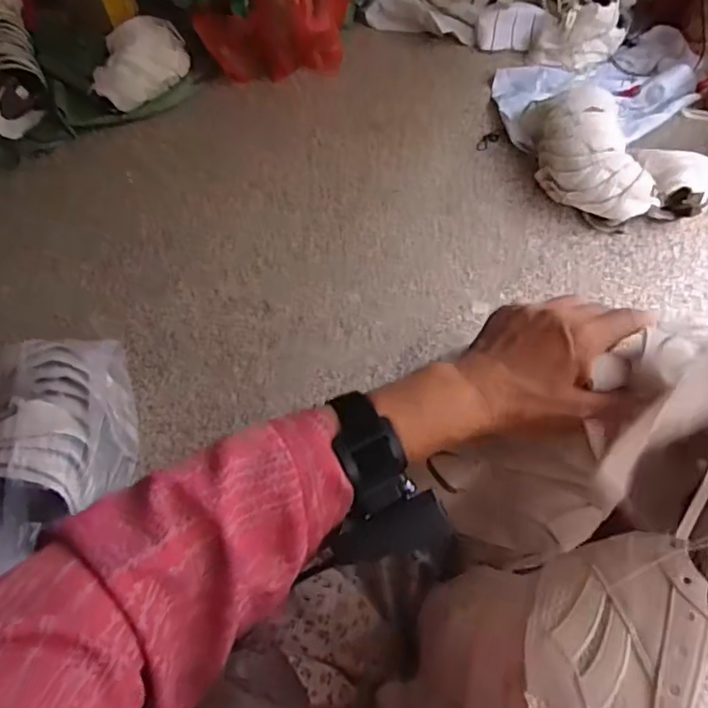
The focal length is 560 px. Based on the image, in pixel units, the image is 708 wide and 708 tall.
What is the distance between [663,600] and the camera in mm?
268

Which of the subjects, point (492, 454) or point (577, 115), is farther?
point (577, 115)

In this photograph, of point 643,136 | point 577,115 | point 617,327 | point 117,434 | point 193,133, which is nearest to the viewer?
point 617,327

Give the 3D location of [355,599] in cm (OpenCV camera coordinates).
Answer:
(0.1, 18.2, 41.4)

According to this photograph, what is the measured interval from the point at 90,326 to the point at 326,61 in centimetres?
97.8

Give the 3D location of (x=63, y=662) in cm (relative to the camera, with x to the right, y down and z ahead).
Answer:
(-10.9, 11.5, 20.8)

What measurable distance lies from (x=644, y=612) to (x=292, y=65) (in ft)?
5.091

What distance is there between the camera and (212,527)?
10.85 inches

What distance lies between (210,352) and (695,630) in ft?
2.900

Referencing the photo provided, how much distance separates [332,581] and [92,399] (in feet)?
1.800

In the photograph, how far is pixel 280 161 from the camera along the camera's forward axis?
4.373ft

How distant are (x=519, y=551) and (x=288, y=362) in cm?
66.9

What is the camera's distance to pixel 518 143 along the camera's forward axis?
4.243ft

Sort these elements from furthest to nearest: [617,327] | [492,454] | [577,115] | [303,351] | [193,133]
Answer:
[193,133] → [577,115] → [303,351] → [492,454] → [617,327]

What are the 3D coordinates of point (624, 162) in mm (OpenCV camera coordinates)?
(518, -367, 1075)

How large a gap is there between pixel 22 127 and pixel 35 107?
0.059 metres

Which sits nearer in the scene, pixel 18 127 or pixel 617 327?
pixel 617 327

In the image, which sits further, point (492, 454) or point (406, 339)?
point (406, 339)

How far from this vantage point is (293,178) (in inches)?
50.80

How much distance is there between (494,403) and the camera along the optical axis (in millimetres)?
332

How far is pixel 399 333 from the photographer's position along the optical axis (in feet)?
3.413

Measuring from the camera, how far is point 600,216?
3.573ft

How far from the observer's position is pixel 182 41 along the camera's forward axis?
5.083ft
